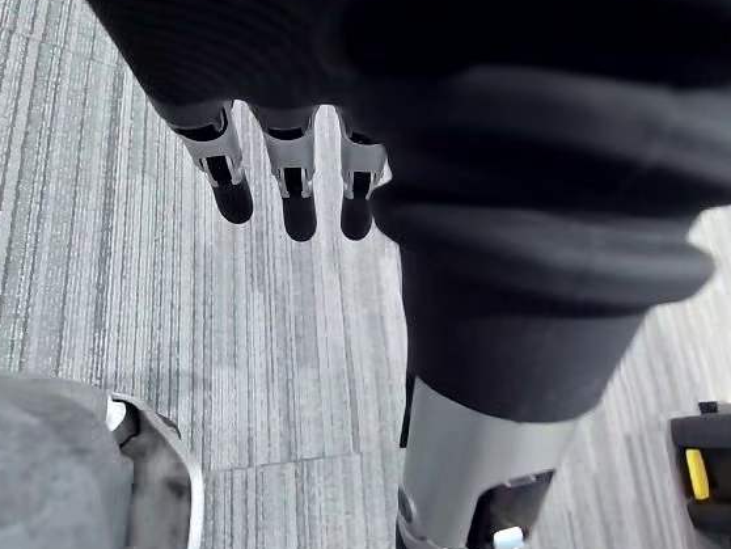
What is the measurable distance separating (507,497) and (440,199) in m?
0.061

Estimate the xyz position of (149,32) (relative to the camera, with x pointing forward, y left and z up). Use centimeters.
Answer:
(7.4, 3.9, 4.4)

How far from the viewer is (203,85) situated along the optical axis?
0.286 feet

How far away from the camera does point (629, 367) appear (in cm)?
80.3

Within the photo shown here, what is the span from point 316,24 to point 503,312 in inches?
2.17

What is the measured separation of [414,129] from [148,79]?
62mm

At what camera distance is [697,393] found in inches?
36.42

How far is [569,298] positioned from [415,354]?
0.031 metres

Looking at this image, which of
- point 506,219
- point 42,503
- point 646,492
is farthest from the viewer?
point 646,492

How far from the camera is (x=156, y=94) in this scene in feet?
0.308

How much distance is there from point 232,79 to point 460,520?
102 mm

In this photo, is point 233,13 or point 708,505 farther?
point 708,505

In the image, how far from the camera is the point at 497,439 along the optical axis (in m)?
0.071

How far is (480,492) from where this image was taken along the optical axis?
76 millimetres

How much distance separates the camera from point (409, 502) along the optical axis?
3.44 inches

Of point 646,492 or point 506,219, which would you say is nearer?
point 506,219

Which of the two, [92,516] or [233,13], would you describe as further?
[92,516]

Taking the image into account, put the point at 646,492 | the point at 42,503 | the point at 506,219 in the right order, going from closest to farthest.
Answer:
the point at 506,219
the point at 42,503
the point at 646,492

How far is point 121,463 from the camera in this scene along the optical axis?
0.227m

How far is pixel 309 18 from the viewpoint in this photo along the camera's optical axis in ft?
0.212

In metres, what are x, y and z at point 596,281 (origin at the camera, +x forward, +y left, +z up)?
(0.061, -0.036, -0.001)

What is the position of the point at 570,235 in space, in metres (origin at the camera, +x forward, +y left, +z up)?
(0.061, -0.032, 0.006)

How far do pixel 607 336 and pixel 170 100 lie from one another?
0.105 meters
